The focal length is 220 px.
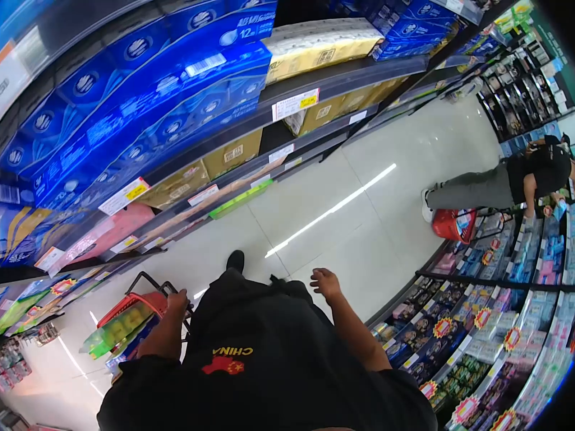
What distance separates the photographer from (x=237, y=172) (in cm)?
61.7

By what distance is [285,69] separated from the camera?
0.306 meters

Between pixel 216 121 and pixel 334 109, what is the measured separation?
45.3 centimetres

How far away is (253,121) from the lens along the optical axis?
0.340 m

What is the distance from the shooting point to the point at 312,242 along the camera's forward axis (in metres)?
1.537

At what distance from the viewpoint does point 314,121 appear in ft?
1.975

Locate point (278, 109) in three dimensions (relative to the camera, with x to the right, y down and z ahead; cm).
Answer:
(-1.3, -17.7, 34.2)

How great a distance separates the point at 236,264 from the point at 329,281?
0.843 meters

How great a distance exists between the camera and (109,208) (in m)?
0.275

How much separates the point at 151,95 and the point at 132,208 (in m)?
0.333

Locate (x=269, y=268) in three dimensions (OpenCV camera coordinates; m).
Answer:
(-0.113, 0.337, 1.377)

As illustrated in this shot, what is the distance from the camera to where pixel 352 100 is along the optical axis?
60.8cm

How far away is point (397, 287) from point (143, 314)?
178.1cm

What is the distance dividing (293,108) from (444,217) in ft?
5.847

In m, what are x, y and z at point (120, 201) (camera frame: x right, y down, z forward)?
(-0.266, -0.021, 0.282)

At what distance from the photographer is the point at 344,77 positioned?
0.373 m

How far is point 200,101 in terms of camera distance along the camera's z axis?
19.9cm
